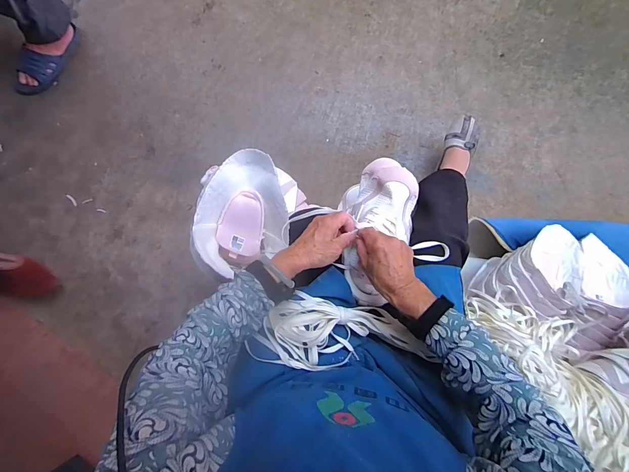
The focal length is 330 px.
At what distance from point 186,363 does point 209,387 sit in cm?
4.3

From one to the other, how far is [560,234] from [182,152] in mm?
1045

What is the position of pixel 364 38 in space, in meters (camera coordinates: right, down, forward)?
(0.163, -0.640, 1.080)

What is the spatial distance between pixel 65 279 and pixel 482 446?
108.8 centimetres

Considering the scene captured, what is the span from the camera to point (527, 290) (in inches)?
27.38

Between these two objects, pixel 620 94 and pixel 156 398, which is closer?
pixel 156 398

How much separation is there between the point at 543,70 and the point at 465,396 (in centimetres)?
107.9

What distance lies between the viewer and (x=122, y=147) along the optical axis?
1.030 m

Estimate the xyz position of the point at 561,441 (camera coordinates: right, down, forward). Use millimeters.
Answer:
(242, 201, 326)

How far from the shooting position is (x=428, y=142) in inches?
39.37

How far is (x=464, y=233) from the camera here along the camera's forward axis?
2.145 ft

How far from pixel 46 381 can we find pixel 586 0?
197.3 cm

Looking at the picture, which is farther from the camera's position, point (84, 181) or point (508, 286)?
point (84, 181)

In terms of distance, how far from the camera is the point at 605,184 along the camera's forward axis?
959 mm

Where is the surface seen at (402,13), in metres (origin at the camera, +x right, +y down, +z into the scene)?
(0.290, -0.734, 1.102)

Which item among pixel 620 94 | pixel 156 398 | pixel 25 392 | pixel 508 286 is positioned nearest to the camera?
pixel 156 398

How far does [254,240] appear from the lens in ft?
2.003

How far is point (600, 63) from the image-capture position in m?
1.036

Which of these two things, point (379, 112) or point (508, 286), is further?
point (379, 112)

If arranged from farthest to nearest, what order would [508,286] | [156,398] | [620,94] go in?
1. [620,94]
2. [508,286]
3. [156,398]

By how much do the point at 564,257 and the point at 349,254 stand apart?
56.6 cm

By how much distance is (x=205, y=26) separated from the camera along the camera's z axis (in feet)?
3.640

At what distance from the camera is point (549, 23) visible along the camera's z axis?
105.8cm
